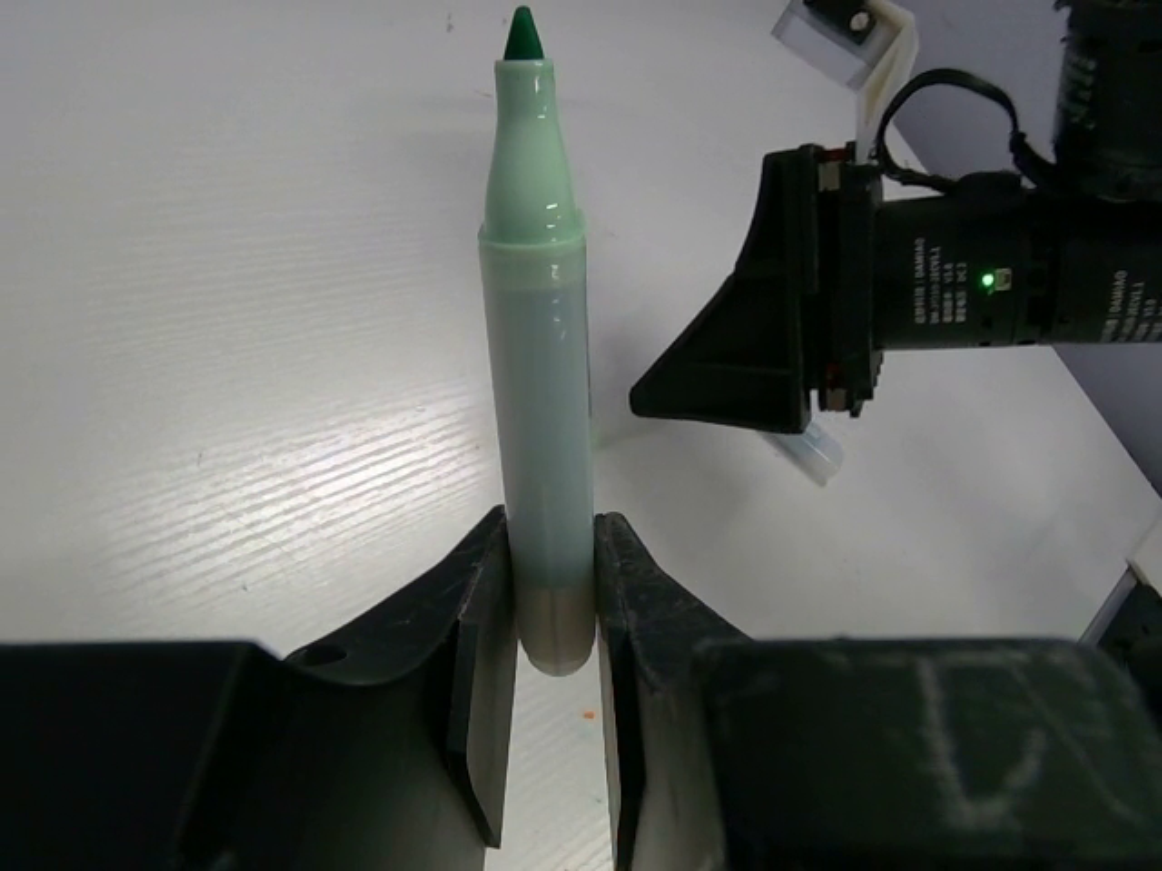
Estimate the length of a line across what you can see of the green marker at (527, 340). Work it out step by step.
Actual size: about 1.3 cm
Opposite edges: (489, 342), (587, 339)
Size in the image = sqrt((587 - 489)^2 + (342 - 339)^2) = 98 px
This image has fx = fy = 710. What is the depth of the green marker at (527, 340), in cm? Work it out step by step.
Depth = focal length * actual size / size in the image = 710 * 1.3 / 98 = 9.4 cm
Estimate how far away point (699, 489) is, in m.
0.349
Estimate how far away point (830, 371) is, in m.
0.264
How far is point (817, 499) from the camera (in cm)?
38.7
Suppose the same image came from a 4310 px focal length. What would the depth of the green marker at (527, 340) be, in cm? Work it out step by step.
Depth = focal length * actual size / size in the image = 4310 * 1.3 / 98 = 57.2 cm
